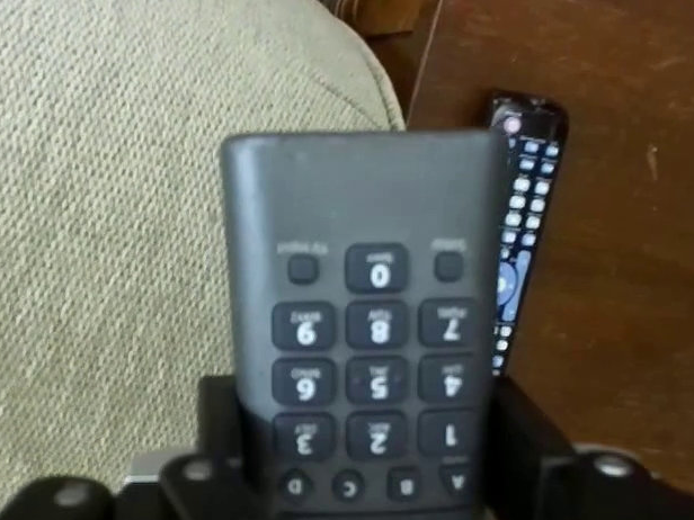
Q: If I'm looking through this camera, how far away is the remote located at (367, 196)? [mm] Just the number.
A: 146
Q: Quick one: the spot at (576, 74) or the spot at (300, 200), which is farther out from the camera?
A: spot at (576, 74)
Q: What's the z-distance of the spot at (169, 268) from the camera? [mm] Just the number.
A: 297
Q: Give me the range from the camera to the spot at (370, 43). [mm] Just the number.
A: 520
Q: Of the spot at (400, 391) and the spot at (80, 439), is the latter farther from the camera? Answer yes or no.
A: yes
